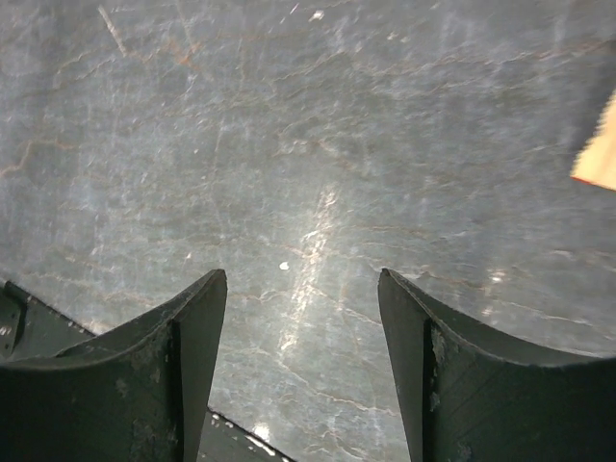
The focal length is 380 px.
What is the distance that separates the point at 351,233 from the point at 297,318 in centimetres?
8.3

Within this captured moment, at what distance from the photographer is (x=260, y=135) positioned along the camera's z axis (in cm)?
31.9

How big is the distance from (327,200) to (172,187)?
157mm

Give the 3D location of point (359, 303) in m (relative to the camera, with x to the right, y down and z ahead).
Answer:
(0.040, 0.055, 0.287)

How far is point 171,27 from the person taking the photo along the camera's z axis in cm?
35.6

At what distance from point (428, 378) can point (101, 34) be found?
1.506 ft

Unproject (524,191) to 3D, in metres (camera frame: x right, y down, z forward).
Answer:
(0.142, -0.026, 0.243)

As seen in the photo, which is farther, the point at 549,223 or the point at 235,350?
the point at 235,350

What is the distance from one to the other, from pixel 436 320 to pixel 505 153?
0.20m

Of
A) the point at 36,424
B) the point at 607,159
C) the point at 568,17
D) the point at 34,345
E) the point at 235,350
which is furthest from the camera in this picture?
the point at 34,345

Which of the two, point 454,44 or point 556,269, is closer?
point 556,269

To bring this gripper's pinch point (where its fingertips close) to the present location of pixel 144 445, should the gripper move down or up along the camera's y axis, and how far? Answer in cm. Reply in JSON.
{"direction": "down", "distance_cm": 2.5}

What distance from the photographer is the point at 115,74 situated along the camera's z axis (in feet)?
1.26

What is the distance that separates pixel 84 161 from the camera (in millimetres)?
404

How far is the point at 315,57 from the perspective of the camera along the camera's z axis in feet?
0.98

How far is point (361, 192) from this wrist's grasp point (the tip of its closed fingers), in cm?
15.1

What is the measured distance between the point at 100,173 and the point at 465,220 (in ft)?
1.18

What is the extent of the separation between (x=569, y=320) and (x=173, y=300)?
0.24 m

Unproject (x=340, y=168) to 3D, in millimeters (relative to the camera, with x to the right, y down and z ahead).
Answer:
(26, -48, 292)

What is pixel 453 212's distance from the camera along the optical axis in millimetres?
260

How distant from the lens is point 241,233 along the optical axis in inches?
12.89

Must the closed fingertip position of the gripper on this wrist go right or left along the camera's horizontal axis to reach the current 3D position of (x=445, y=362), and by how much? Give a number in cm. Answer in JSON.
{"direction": "right", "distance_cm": 3.2}

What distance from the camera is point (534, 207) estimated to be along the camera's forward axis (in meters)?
0.24

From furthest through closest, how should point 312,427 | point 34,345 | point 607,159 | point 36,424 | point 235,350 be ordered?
point 34,345, point 235,350, point 312,427, point 607,159, point 36,424

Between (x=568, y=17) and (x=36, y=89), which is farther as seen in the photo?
(x=36, y=89)

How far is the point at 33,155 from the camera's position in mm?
439

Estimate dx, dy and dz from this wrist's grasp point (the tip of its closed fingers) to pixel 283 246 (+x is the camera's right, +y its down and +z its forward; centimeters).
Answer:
(-1.7, -0.6, 16.2)
